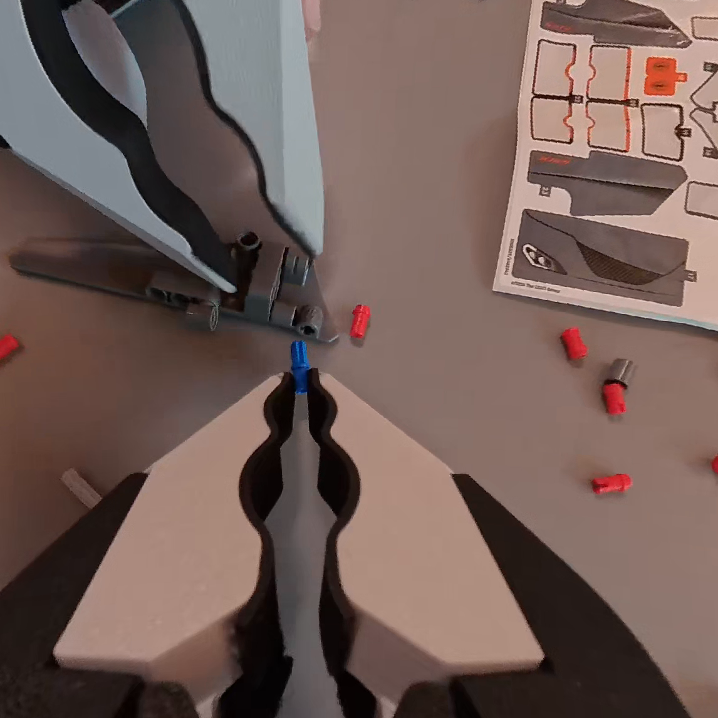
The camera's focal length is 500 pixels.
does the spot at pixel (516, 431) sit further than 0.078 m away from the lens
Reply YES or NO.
YES
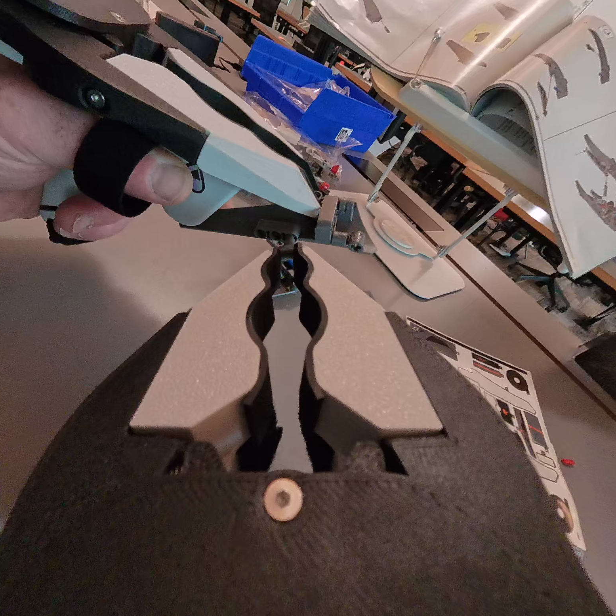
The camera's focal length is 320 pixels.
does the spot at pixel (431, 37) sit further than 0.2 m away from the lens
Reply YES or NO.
YES
